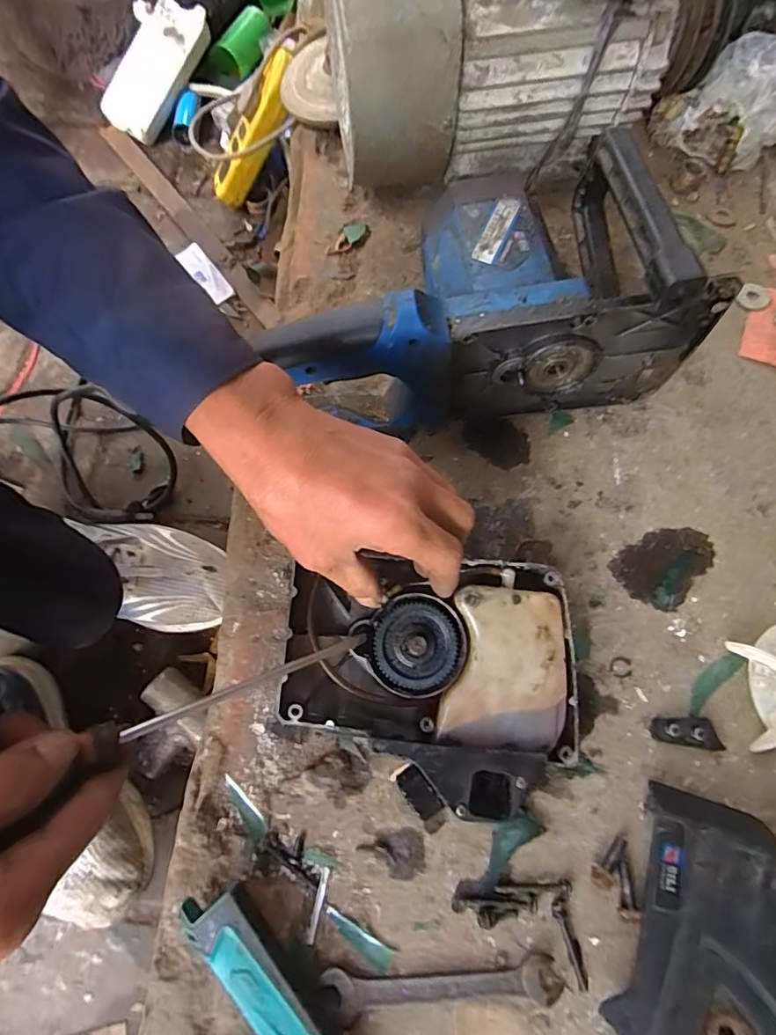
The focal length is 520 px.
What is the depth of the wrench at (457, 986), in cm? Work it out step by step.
Opposite edges: (324, 997), (563, 979)
Actual size across the line of sight ≈ 14.4 cm
Size in pixels = √((563 − 324)² + (997 − 979)²) = 240 px
Depth = focal length × actual size ÷ size in pixels = 520 × 14.4 ÷ 240 = 31.2 cm
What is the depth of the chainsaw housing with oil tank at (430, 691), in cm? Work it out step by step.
Opposite edges: (279, 691), (578, 689)
Actual size across the line of sight ≈ 20.0 cm
Size in pixels = √((578 − 279)² + (691 − 689)²) = 299 px
Depth = focal length × actual size ÷ size in pixels = 520 × 20.0 ÷ 299 = 34.8 cm
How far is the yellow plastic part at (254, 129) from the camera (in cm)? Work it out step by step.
Opposite edges: (290, 42), (216, 196)
Actual size across the line of sight ≈ 22.2 cm
Size in pixels = √((290 − 216)² + (196 − 42)²) = 171 px
Depth = focal length × actual size ÷ size in pixels = 520 × 22.2 ÷ 171 = 67.5 cm
